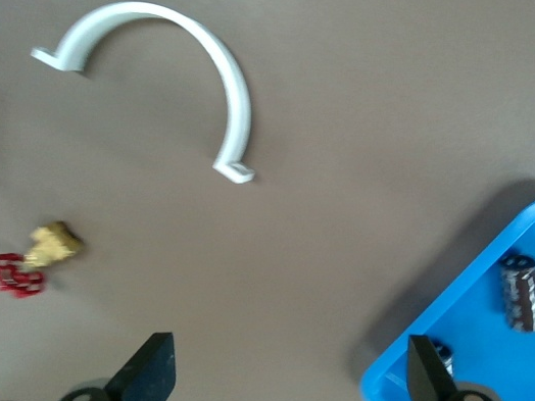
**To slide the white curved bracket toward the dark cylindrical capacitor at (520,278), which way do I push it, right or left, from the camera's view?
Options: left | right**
right

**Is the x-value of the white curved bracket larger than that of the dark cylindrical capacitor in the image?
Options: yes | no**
no

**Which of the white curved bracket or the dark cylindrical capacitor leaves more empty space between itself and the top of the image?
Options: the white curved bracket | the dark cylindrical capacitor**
the dark cylindrical capacitor

